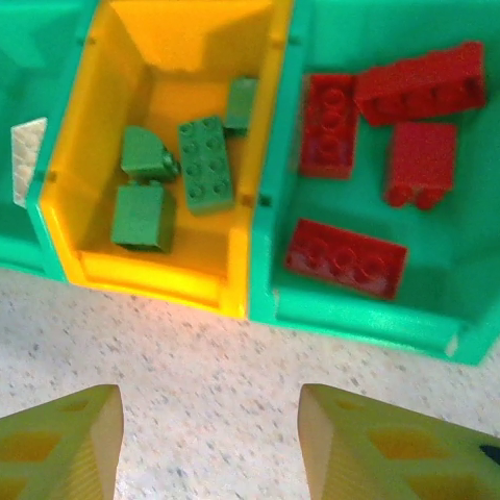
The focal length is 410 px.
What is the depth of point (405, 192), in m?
0.232
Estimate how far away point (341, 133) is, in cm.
25.2
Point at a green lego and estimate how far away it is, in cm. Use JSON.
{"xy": [207, 181], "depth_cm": 27.0}
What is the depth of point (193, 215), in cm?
28.0
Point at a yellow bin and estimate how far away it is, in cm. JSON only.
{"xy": [161, 59], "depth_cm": 29.1}
